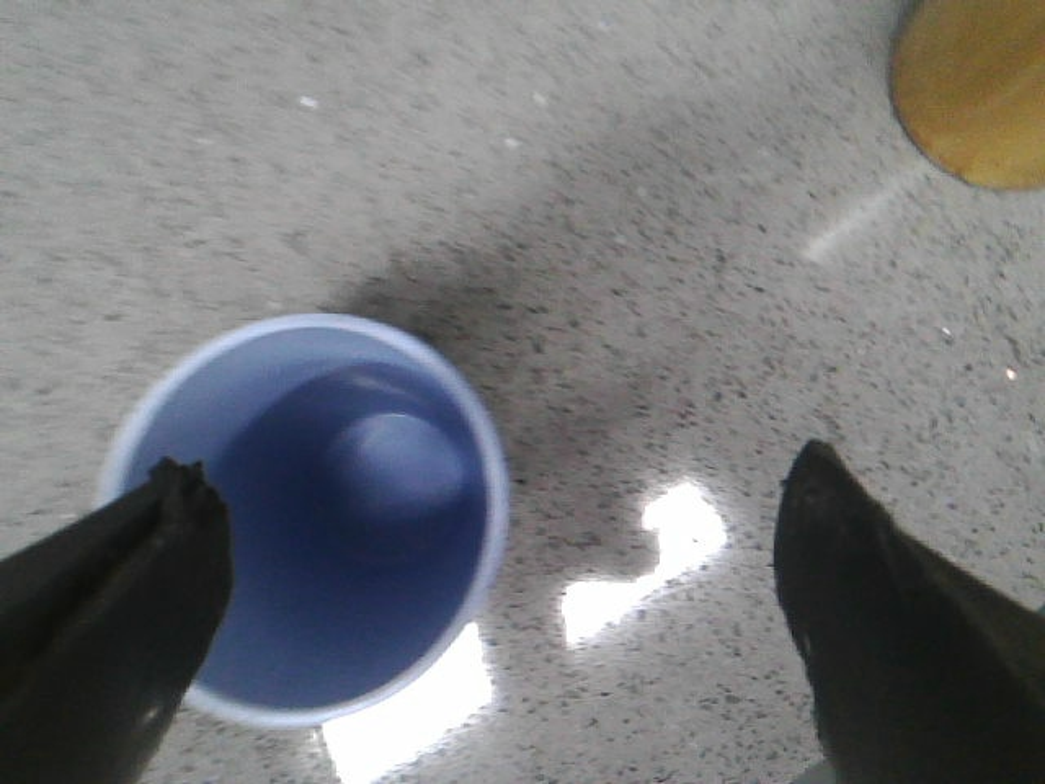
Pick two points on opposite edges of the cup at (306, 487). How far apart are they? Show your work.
Physical size ≈ 7.8 cm
Edge pixels: (237, 331), (395, 689)
Apparent size = √((395 - 237)² + (689 - 331)²) = 391 px
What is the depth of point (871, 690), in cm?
8.3
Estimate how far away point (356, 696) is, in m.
0.158
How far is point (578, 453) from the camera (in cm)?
26.3
